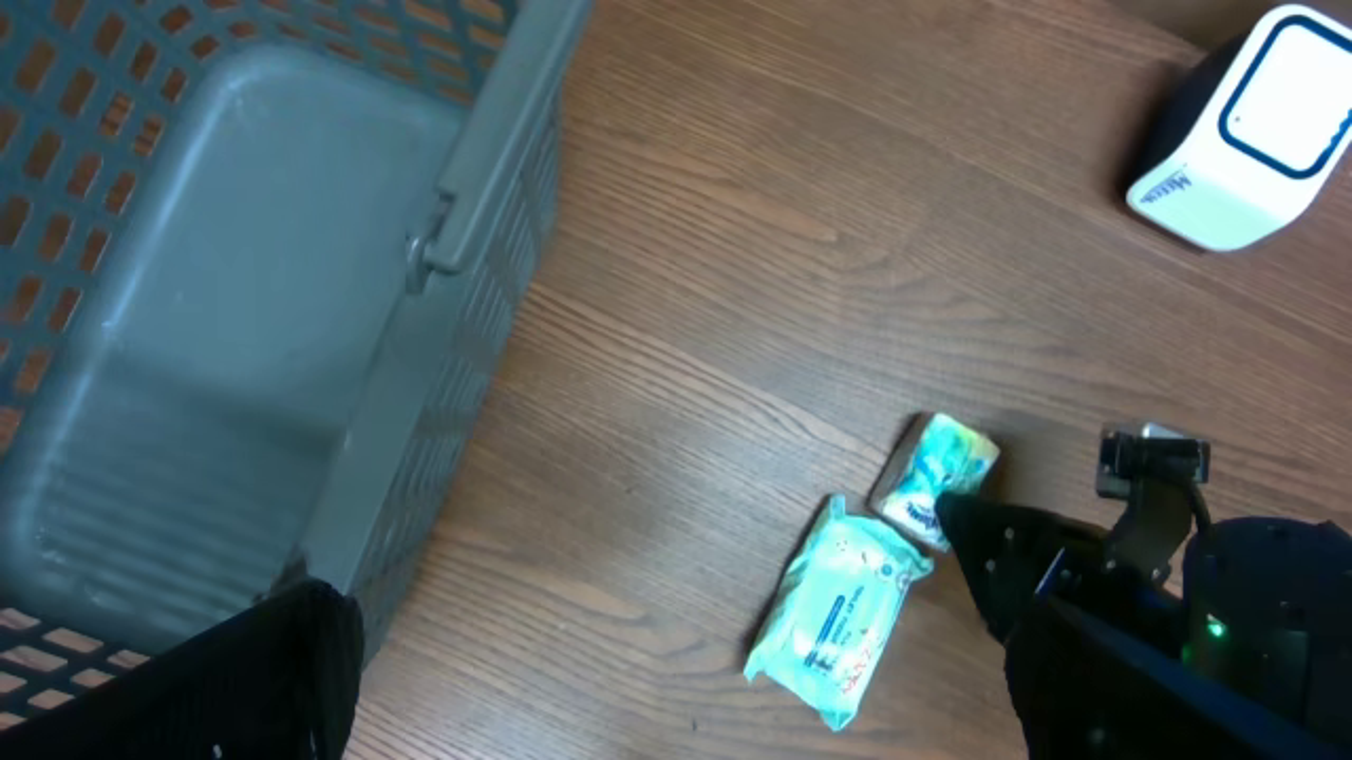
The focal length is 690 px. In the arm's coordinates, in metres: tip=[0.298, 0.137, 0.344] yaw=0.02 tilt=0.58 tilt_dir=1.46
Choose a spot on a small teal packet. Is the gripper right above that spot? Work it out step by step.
Small teal packet: at (856, 566)
Spot straight below the gripper: (628, 498)
Offset right in the image ≈ 0.142 m
Offset up in the image ≈ -0.040 m
Image right, in the arm's axes = (cos(yaw), sin(yaw)) = (cos(0.02), sin(0.02)) = (1.000, 0.020)
Image up, in the arm's axes = (-sin(yaw), cos(yaw)) = (-0.020, 1.000)
Move = offset right × image right + offset up × image up = 0.142 × (1.000, 0.020) + (-0.040) × (-0.020, 1.000) = (0.143, -0.037) m
Goal = tip + move = (0.298, 0.137) + (0.143, -0.037) = (0.441, 0.100) m
Length of the move = √(0.143² + (-0.037)²) = 0.148 m
Lined up (within 0.02 m)? 0.148 ≥ 0.02, so no
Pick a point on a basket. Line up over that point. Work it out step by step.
Basket: at (279, 157)
Spot straight below the gripper: (628, 498)
Offset right in the image ≈ -0.222 m
Offset up in the image ≈ 0.207 m
Image right, in the arm's axes = (cos(yaw), sin(yaw)) = (cos(0.02), sin(0.02)) = (1.000, 0.020)
Image up, in the arm's axes = (-sin(yaw), cos(yaw)) = (-0.020, 1.000)
Move = offset right × image right + offset up × image up = -0.222 × (1.000, 0.020) + 0.207 × (-0.020, 1.000) = (-0.226, 0.203) m
Goal = tip + move = (0.298, 0.137) + (-0.226, 0.203) = (0.072, 0.340) m
Length of the move = √((-0.226)² + 0.203²) = 0.304 m
Lined up to begin with (within 0.02 m)? 0.304 ≥ 0.02, so no
